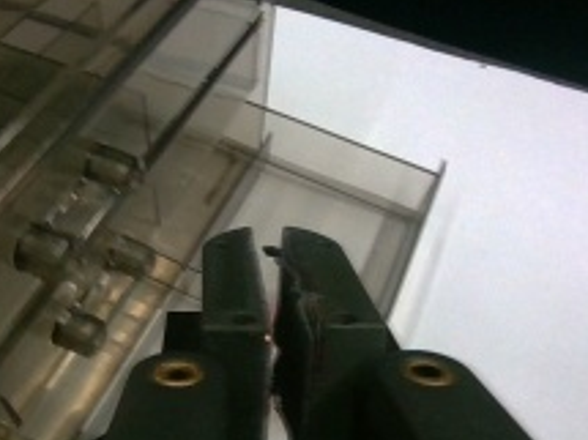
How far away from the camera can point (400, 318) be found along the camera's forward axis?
0.21 m

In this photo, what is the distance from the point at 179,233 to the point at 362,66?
0.481 feet

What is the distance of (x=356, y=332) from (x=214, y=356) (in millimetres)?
19

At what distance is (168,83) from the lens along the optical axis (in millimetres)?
152

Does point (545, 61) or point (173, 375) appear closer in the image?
point (173, 375)

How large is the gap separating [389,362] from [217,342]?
22 millimetres

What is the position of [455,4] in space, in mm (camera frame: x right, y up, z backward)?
(89, 121, -359)

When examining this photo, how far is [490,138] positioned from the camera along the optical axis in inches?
10.93

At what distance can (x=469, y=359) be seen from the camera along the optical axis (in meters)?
0.21

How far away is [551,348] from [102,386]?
151mm

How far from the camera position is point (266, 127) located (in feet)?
0.77

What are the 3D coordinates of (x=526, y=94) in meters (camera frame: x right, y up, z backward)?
(0.106, 0.058, -0.299)

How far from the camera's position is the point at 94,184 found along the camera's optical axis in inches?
5.03

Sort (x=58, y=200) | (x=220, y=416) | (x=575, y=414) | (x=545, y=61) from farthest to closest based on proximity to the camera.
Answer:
(x=545, y=61) → (x=575, y=414) → (x=58, y=200) → (x=220, y=416)

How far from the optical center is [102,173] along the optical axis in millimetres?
128

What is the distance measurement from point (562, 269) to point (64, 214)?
0.19 metres

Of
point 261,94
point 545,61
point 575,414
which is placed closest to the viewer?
point 575,414

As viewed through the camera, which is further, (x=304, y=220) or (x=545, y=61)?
(x=545, y=61)

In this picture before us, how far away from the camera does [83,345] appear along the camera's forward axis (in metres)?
0.14

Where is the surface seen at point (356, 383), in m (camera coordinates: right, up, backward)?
(0.008, -0.022, -0.079)

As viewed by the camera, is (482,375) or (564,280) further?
(564,280)

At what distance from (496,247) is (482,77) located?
10.2cm

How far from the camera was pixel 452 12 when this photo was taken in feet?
1.18
